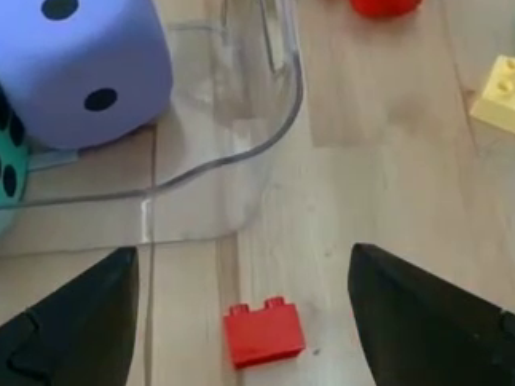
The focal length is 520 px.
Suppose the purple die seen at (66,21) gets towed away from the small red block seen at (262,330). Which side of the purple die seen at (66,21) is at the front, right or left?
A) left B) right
A
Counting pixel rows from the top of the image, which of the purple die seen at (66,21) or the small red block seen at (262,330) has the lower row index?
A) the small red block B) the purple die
B
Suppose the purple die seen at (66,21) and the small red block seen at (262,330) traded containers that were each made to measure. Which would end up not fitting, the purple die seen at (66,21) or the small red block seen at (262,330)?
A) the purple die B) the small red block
A
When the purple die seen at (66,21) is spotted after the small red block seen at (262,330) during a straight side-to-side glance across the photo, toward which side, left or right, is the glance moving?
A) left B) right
A
